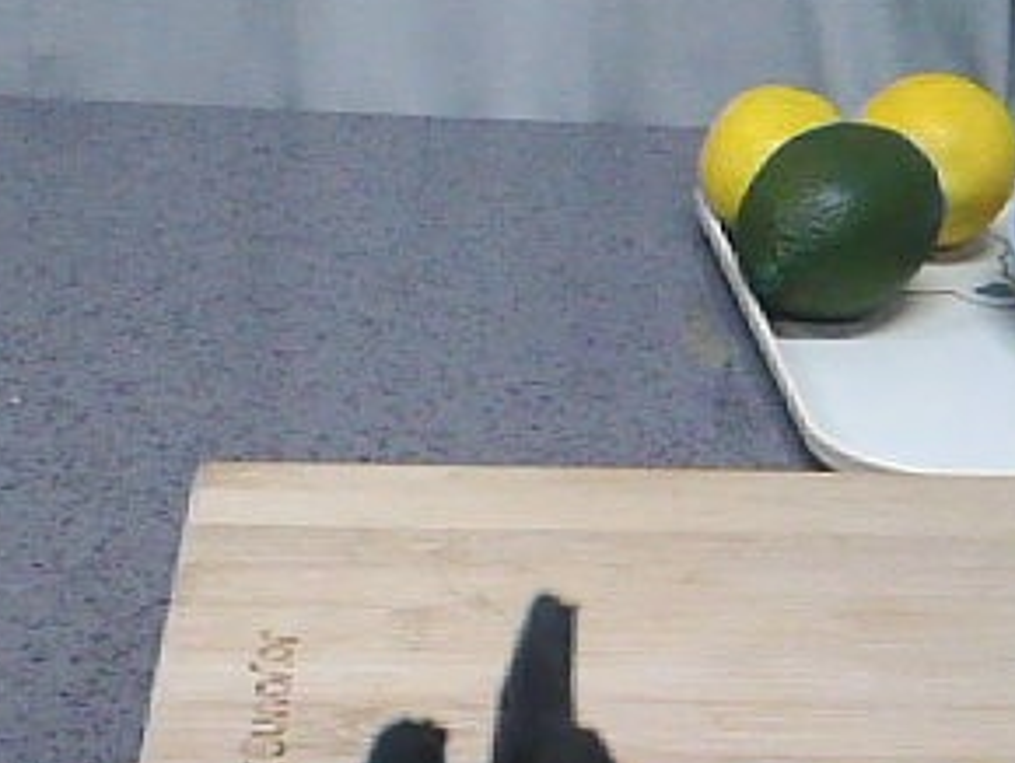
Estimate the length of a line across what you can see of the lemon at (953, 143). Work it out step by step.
Actual size ≈ 6.6 cm
Edges: (916, 74), (994, 218)
Size in the image = √((994 − 916)² + (218 − 74)²) = 164 px
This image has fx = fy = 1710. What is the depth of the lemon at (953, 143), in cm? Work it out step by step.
Distance from the camera = focal length × actual size / size in the image = 1710 × 6.6 / 164 = 68.8 cm
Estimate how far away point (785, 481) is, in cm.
48.5
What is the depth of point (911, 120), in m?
0.664
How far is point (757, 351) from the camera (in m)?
0.604
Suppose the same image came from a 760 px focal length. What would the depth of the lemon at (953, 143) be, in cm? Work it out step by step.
Distance from the camera = focal length × actual size / size in the image = 760 × 6.6 / 164 = 30.6 cm
